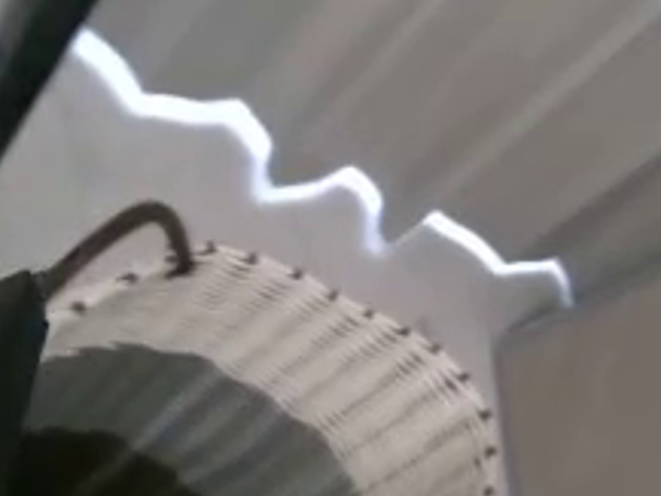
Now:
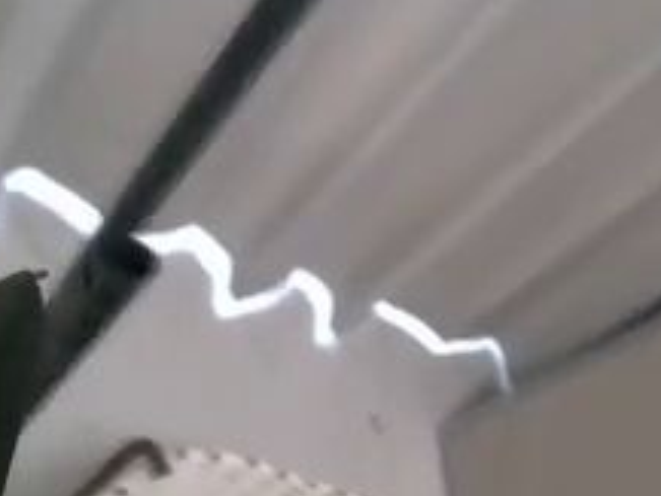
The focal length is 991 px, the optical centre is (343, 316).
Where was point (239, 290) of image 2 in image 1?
[278, 177]
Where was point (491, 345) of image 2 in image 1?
[553, 267]
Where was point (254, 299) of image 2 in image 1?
[295, 189]
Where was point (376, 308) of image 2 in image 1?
[429, 218]
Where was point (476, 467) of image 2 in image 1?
[535, 388]
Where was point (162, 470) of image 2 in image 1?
[183, 262]
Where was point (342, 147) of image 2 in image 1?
out of view
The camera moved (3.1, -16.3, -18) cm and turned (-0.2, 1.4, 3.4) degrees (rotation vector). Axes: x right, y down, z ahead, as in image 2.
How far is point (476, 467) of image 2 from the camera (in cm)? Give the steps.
In image 1: (535, 388)
Lens distortion: small
Corrected for the turn = (535, 388) rotated by (0.2, -1.4, -3.4) degrees = (514, 373)
Parallax in y = 373 − 467 = -94 px
Pixels from centre = 373 − 316 = 57 px
Depth = (focal length × move down − pixels from centre × move ahead) ÷ parallax = (991 × (-16.3) − 57 × (-18)) ÷ (-94) = (-16153.3 − (-1026)) ÷ (-94) = -15127.3 ÷ (-94) = 160.9 cm
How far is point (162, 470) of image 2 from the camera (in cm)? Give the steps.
In image 1: (183, 262)
Lens distortion: small
Corrected for the turn = (183, 262) rotated by (0.2, -1.4, -3.4) degrees = (155, 269)
Parallax in y = 269 − 470 = -201 px
Pixels from centre = 269 − 316 = -47 px
Depth = (focal length × move down − pixels from centre × move ahead) ÷ parallax = (991 × (-16.3) − (-47) × (-18)) ÷ (-201) = (-16153.3 − 846) ÷ (-201) = -16999.3 ÷ (-201) = 84.6 cm
